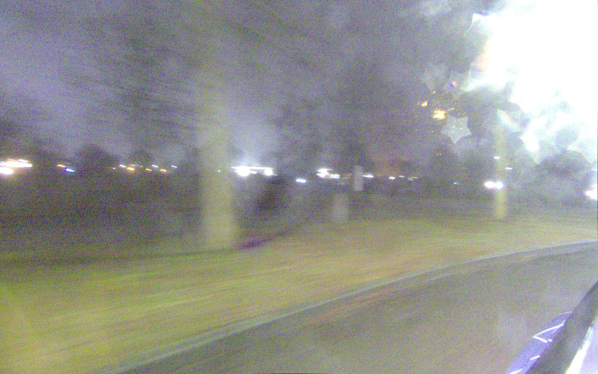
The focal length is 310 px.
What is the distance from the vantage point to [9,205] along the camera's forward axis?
393 inches

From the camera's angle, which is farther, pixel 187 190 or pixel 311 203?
pixel 187 190

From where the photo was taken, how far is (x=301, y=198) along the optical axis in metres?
16.5

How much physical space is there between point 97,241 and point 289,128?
3300 cm

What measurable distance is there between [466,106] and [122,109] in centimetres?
1397

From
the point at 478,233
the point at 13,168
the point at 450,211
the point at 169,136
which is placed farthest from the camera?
the point at 13,168

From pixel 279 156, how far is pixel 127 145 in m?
28.9

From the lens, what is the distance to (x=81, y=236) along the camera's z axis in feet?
21.7

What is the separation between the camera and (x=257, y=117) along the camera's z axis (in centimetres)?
815

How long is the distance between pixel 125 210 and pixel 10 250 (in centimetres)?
498

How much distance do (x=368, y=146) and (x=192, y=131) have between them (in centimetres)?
1112

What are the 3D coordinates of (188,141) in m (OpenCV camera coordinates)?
(-4.90, -1.84, 14.21)

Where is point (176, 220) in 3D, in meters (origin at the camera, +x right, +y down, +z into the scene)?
(-3.45, 1.04, 8.98)

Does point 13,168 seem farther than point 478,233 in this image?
Yes

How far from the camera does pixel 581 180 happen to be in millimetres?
29313

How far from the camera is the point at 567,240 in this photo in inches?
311

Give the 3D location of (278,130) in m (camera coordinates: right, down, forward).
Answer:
(-1.95, -6.07, 36.76)

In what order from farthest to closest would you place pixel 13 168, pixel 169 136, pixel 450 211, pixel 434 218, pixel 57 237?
pixel 13 168
pixel 450 211
pixel 169 136
pixel 434 218
pixel 57 237

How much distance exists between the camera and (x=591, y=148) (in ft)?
108

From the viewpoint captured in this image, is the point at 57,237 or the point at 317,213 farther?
the point at 317,213

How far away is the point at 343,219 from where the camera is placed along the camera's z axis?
33.9ft

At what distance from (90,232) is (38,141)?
31.7 meters

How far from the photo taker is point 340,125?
19.5 metres
